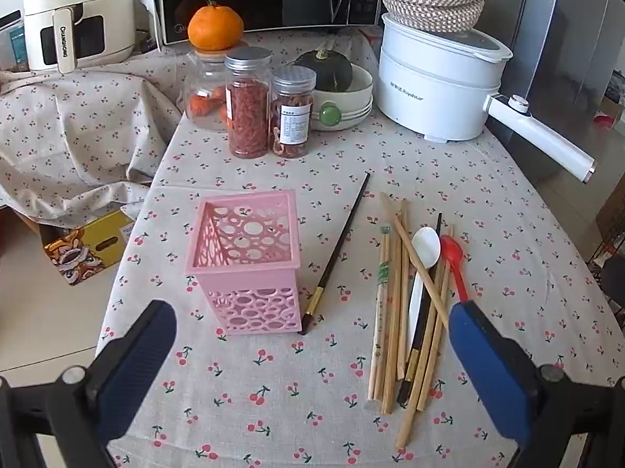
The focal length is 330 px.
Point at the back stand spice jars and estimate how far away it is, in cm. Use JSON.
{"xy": [248, 105], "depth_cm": 39.8}
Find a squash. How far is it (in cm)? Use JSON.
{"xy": [334, 89], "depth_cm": 48.3}
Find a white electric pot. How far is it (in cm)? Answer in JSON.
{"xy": [439, 83], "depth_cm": 44.8}
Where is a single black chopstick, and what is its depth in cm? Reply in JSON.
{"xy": [333, 257], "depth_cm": 33.9}
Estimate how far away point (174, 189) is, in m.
0.397
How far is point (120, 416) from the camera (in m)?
0.065
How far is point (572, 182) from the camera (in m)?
1.040
